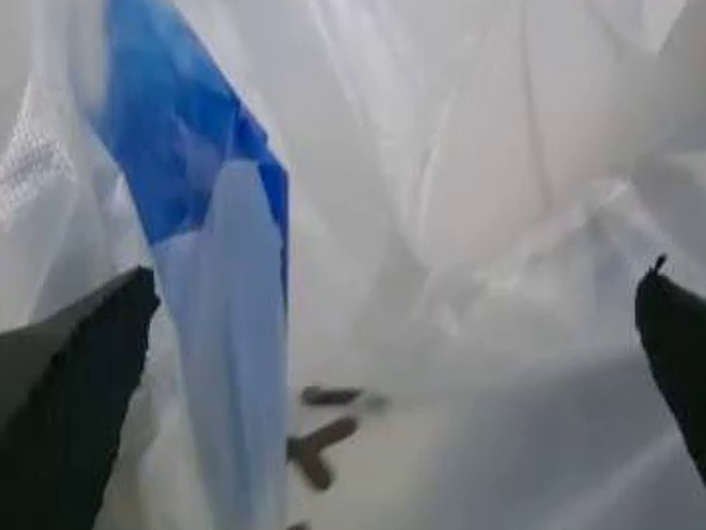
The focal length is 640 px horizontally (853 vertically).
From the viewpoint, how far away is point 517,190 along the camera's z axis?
0.52m

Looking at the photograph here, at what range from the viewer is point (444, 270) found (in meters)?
0.50

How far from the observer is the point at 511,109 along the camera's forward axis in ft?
1.53

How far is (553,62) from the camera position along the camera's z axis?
0.47 meters

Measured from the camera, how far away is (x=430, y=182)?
17.61 inches

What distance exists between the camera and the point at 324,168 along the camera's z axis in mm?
379

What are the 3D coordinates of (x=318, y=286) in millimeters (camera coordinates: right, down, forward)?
(-22, 11, 415)

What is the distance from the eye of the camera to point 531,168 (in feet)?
1.70

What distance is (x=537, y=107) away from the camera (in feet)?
1.59

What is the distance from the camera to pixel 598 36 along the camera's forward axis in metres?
0.49
